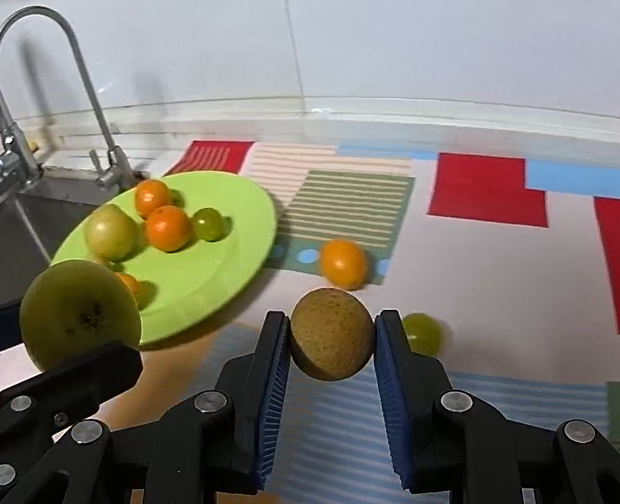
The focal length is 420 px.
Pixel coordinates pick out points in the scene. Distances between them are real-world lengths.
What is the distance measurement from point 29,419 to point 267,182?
351 mm

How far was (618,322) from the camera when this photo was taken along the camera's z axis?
0.224 metres

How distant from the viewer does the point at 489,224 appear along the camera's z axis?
0.320 meters

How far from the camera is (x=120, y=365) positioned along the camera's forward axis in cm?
12.7

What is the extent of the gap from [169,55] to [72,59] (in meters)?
0.205

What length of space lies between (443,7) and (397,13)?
4.3 cm

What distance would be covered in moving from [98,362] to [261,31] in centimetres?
37.7

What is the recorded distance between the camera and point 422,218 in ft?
1.114

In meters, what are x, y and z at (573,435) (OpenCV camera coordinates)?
(0.051, 0.038, 0.065)

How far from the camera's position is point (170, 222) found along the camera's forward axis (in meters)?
0.336

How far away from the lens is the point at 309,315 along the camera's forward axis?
0.382ft

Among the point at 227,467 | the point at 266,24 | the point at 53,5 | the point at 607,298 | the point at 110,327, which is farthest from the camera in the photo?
the point at 53,5

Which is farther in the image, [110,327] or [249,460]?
[110,327]

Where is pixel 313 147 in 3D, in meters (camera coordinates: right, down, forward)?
(0.003, -0.110, 0.432)

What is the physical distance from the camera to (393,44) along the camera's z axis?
351 millimetres

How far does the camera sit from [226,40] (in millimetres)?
409

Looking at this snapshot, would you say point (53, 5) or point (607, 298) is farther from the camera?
point (53, 5)

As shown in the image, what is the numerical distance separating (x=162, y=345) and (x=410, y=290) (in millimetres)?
179

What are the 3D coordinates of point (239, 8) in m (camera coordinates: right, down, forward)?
(-0.077, -0.251, 0.377)

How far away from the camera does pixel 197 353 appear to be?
272 mm

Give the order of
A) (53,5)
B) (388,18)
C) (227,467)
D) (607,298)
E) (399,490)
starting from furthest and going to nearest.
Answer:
(53,5) > (388,18) > (607,298) > (399,490) > (227,467)

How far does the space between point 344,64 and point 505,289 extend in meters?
0.264

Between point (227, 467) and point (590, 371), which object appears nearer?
point (227, 467)
